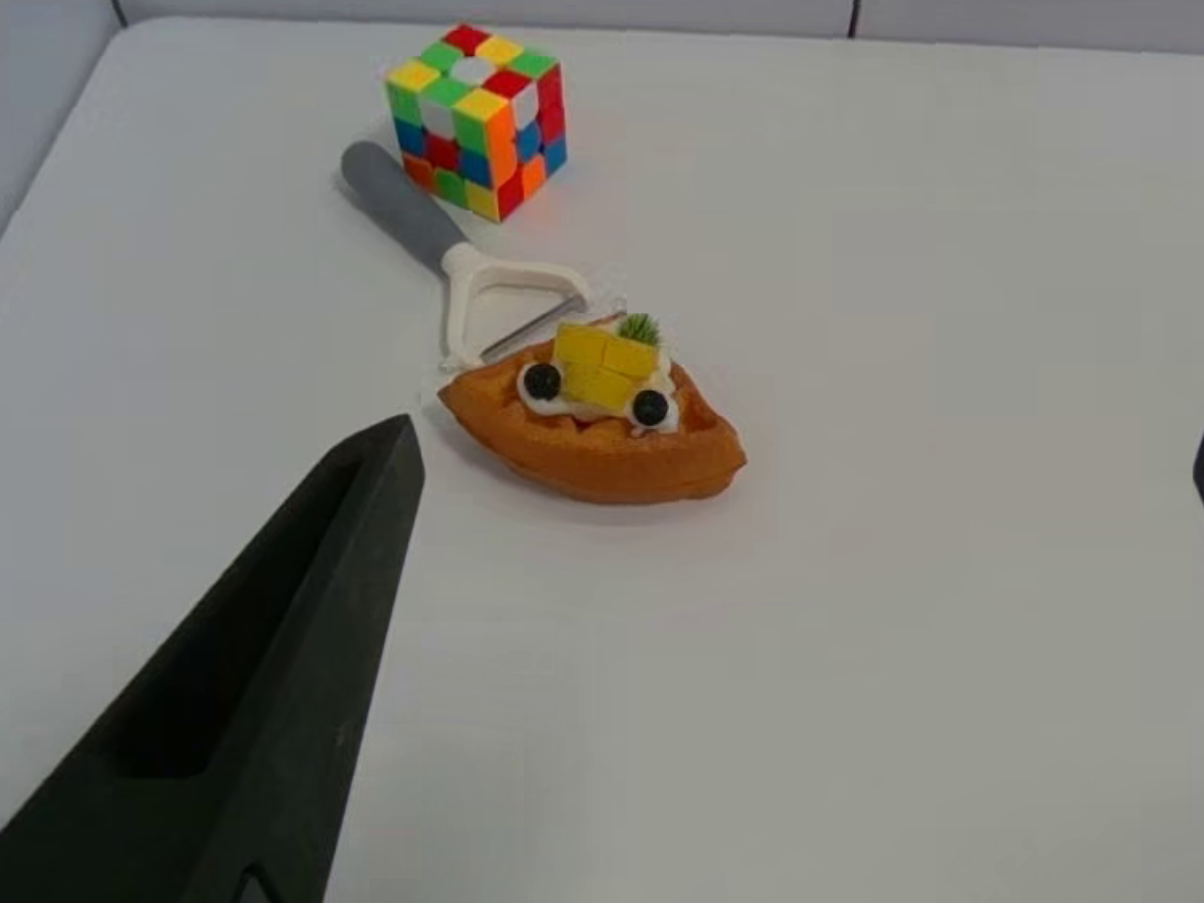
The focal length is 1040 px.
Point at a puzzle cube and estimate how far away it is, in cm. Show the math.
Position in the image: (476, 97)
Endpoints: (407, 171), (558, 70)
Apparent size = √((558 − 407)² + (171 − 70)²) = 182 px
Real size ≈ 8.5 cm
Depth = focal length × real size ÷ apparent size = 1040 × 8.5 ÷ 182 = 48.6 cm
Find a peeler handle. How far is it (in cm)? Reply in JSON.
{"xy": [389, 196], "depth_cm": 46.4}
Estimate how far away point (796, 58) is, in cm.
57.6
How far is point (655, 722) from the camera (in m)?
0.348
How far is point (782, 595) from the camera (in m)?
0.379
